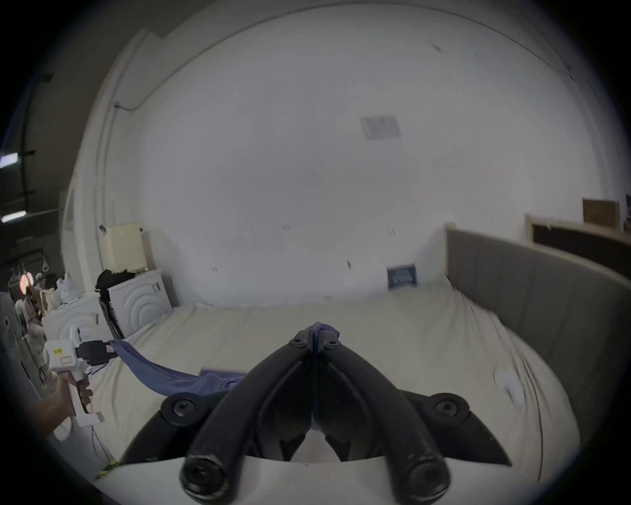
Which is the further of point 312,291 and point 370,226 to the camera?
point 312,291

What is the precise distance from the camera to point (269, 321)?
2.986ft

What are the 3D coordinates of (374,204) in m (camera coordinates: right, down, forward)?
(0.339, -0.276, 1.013)

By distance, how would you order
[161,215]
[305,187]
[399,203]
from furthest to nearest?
[161,215] > [305,187] > [399,203]

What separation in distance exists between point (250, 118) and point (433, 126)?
122.2 cm

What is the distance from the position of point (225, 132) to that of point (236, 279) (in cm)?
110.1

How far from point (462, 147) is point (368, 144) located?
2.110 ft

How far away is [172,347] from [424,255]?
1.48 meters

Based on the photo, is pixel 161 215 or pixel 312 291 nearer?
pixel 312 291

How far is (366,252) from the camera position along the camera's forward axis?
42.34 inches

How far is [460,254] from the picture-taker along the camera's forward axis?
0.72 m

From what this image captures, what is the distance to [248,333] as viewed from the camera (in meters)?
0.80

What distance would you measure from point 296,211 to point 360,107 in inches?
30.77

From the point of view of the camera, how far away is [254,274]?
123.9 centimetres

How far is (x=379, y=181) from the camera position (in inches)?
38.66

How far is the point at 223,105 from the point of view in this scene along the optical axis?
3.446 ft

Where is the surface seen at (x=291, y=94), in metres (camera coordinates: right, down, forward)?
(-0.163, -1.064, 0.958)

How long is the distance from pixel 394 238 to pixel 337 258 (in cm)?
35.9

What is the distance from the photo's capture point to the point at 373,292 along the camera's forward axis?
1.07 meters

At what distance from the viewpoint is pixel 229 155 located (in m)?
1.12

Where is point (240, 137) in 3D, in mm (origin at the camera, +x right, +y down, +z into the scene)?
(-524, -803, 1079)

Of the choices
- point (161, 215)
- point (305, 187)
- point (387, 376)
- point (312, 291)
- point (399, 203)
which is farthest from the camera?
point (161, 215)

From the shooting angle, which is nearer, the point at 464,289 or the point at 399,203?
the point at 464,289
